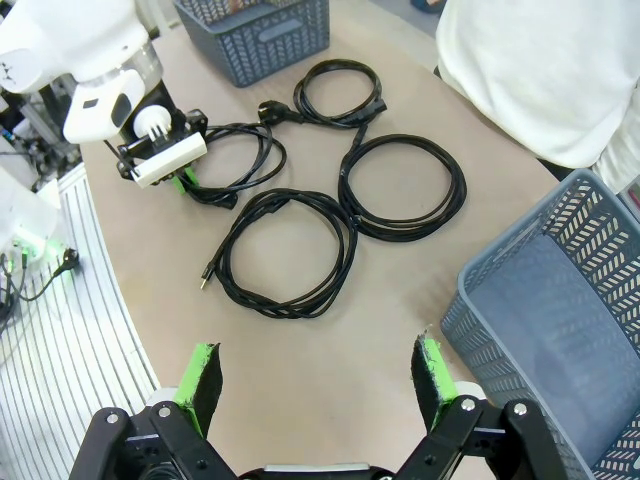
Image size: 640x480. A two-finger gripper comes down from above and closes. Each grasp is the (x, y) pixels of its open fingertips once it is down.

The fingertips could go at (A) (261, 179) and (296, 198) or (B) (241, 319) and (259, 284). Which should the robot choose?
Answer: B

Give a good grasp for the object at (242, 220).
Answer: [[324, 268], [355, 282]]

